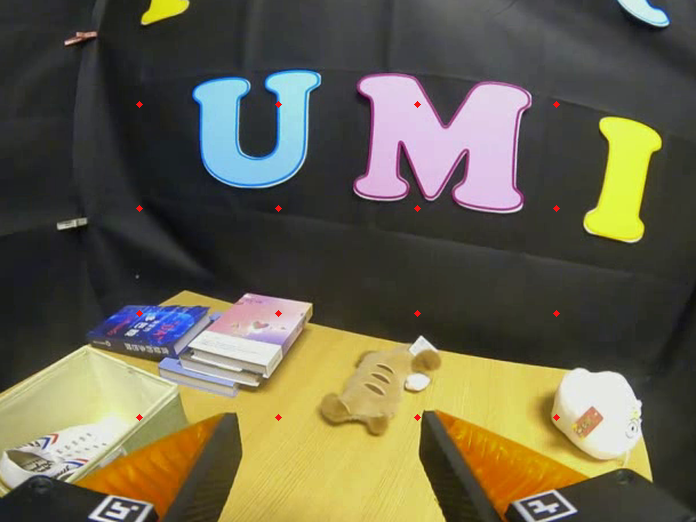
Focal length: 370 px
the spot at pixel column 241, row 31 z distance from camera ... 28.2 inches.
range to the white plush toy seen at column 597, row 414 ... 15.5 inches.
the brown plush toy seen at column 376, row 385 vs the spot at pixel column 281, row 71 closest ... The brown plush toy seen at column 376, row 385.
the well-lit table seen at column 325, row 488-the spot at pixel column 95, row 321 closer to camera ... The well-lit table seen at column 325, row 488.
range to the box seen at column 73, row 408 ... 15.6 inches.
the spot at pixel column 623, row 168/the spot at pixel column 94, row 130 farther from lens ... The spot at pixel column 94, row 130.
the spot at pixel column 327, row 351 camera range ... 29.5 inches.
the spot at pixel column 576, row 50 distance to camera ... 21.2 inches.
